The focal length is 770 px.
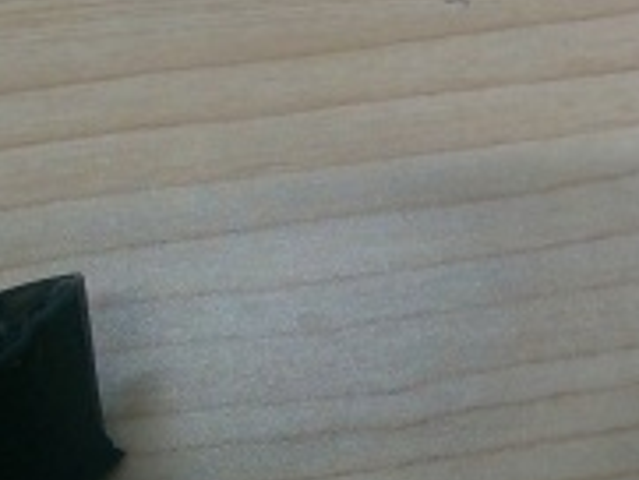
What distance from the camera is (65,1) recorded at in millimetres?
138

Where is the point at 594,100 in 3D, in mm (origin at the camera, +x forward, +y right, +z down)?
(120, 44, -22)

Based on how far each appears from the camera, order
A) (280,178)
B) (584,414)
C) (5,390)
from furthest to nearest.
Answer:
1. (280,178)
2. (584,414)
3. (5,390)

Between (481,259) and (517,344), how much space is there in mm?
14

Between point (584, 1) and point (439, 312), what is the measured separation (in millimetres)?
63

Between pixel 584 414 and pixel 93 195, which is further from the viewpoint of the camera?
pixel 93 195

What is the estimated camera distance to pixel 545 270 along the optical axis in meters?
0.107

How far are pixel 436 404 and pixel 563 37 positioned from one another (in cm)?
6.6

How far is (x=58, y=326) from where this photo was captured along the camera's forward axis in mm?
80

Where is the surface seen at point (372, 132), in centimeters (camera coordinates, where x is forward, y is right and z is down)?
(12.1, 0.9, -1.7)

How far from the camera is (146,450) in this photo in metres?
0.102

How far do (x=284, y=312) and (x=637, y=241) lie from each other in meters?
0.052

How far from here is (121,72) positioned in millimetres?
130

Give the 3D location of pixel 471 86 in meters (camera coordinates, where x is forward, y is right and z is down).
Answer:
(0.123, 0.025, -0.025)

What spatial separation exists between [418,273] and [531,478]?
0.106 ft

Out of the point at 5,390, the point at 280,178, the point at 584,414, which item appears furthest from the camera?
the point at 280,178

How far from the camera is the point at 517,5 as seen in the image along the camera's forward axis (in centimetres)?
13.0

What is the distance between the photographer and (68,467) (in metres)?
0.080

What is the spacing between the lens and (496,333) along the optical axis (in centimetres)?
10.4

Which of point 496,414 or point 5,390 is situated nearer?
point 5,390

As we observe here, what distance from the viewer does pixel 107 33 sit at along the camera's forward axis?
13.4 centimetres

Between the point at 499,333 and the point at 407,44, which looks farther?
the point at 407,44
